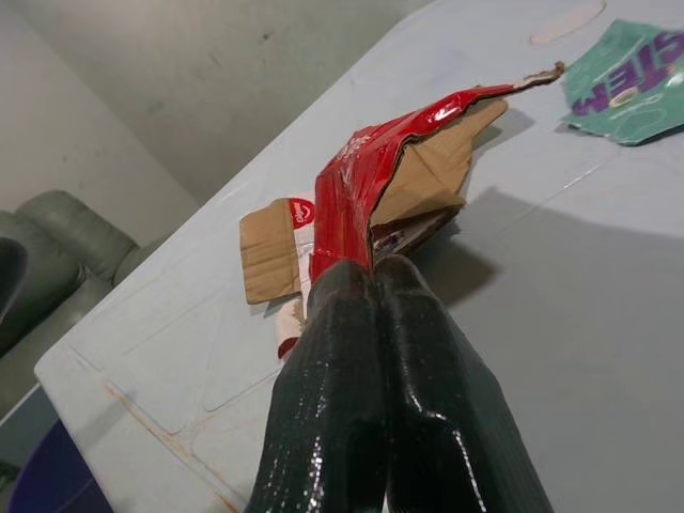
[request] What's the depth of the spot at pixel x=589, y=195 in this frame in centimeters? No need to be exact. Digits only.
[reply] 16
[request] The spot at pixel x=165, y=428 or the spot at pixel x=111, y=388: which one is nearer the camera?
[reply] spot at pixel x=165, y=428
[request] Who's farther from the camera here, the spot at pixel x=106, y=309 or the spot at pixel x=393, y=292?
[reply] spot at pixel x=106, y=309
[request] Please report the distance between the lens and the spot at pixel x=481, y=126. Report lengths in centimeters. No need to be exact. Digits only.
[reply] 23
